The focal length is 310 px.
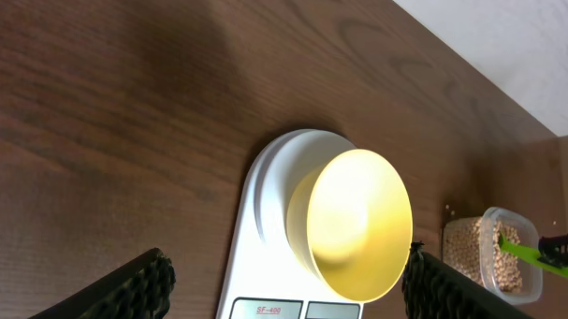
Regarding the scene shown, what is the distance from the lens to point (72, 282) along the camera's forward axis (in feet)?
0.659

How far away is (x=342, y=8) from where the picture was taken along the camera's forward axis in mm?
390

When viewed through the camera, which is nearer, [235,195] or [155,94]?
[155,94]

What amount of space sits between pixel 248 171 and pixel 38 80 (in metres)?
0.166

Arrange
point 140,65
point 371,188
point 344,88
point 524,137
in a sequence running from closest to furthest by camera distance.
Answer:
point 140,65 → point 371,188 → point 344,88 → point 524,137

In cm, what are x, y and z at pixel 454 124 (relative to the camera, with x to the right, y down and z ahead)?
(28.8, -5.8, 50.4)

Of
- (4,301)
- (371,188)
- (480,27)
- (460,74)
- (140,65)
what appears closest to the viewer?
(4,301)

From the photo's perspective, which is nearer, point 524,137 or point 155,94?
point 155,94

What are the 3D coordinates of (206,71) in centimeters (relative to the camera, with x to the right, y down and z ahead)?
(-7.0, -7.9, 27.6)

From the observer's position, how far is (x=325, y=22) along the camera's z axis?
0.370 m

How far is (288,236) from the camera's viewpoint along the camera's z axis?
0.245m

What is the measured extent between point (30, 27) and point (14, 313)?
0.606 ft

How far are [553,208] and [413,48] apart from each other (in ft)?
1.938

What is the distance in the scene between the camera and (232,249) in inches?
9.76

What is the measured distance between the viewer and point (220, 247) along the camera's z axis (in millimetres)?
258

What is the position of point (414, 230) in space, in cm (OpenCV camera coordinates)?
(17.5, 9.6, 40.3)

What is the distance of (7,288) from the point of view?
0.184m

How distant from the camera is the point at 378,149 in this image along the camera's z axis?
389 mm

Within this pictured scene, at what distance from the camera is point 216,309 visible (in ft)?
0.813

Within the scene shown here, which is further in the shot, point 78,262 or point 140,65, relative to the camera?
point 140,65

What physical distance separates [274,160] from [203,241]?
0.292 ft

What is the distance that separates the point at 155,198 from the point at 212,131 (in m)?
0.074

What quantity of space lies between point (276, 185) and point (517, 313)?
0.203 m
